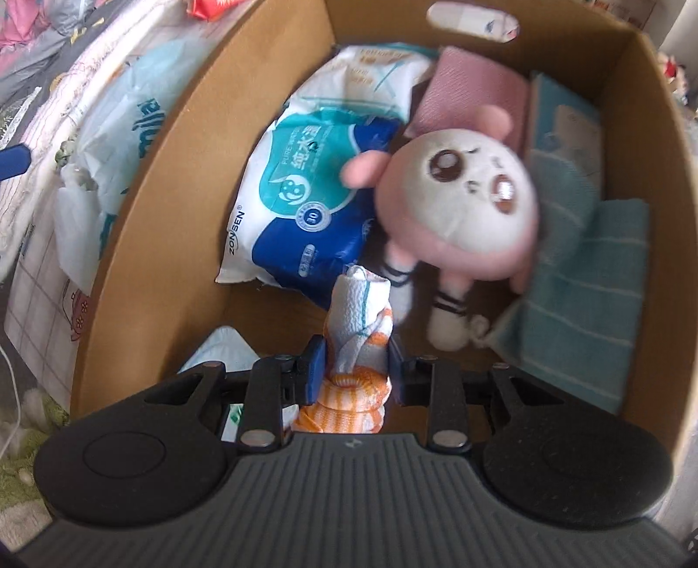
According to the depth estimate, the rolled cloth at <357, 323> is 12.2 cm from the camera.
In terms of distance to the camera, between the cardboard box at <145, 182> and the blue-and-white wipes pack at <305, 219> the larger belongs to the blue-and-white wipes pack.
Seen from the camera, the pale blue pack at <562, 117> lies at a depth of 18.9 cm.
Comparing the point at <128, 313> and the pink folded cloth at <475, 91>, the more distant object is the pink folded cloth at <475, 91>.
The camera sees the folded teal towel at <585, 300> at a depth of 15.3 cm.
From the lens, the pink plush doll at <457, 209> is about 14.5 cm away.
